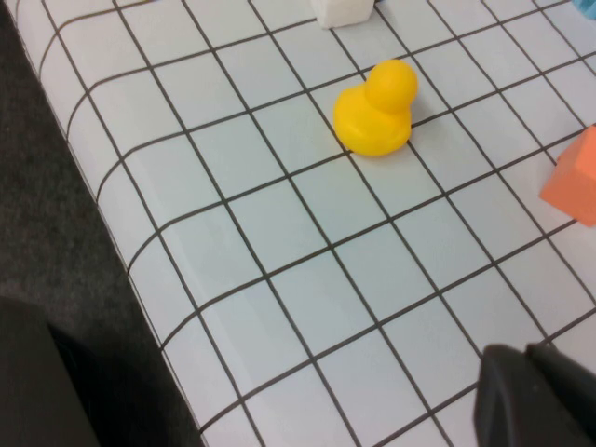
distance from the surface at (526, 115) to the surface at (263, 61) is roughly 21 cm
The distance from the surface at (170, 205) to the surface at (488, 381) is 28 cm.
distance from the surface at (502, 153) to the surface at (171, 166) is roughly 25 cm
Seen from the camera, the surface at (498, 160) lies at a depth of 43 cm.
